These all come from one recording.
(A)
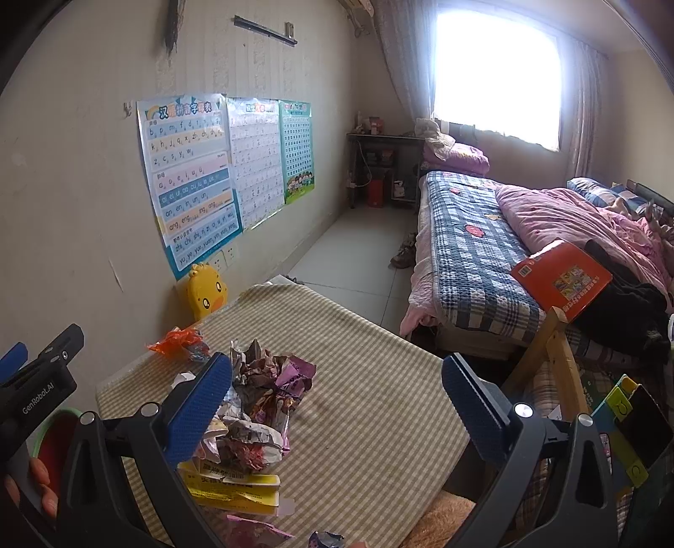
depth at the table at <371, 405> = 354 millimeters
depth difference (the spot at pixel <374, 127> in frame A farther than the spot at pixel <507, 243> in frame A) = 1521 millimeters
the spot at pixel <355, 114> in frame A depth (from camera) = 2200 millimeters
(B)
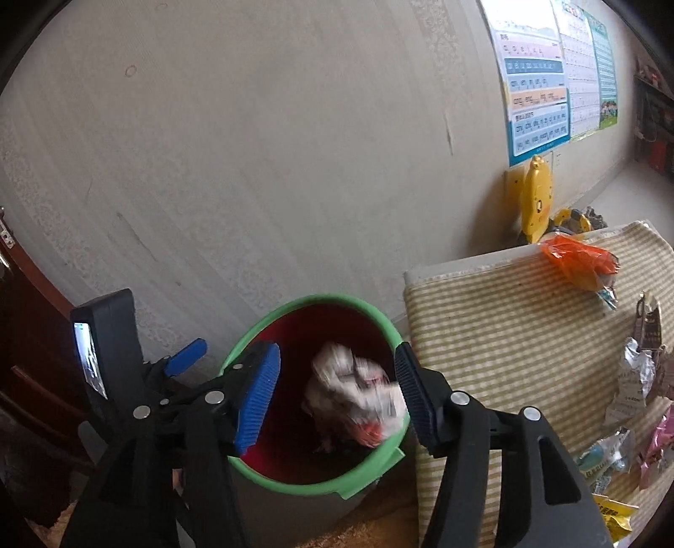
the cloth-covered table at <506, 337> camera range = 235 millimeters
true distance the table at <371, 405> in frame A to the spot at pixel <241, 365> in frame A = 215 millimeters
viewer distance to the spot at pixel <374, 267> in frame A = 1554 millimeters
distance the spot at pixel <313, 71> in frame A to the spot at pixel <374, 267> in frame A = 1350 millimeters
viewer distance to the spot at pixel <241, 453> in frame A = 216 millimeters
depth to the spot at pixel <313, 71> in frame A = 1245 millimeters
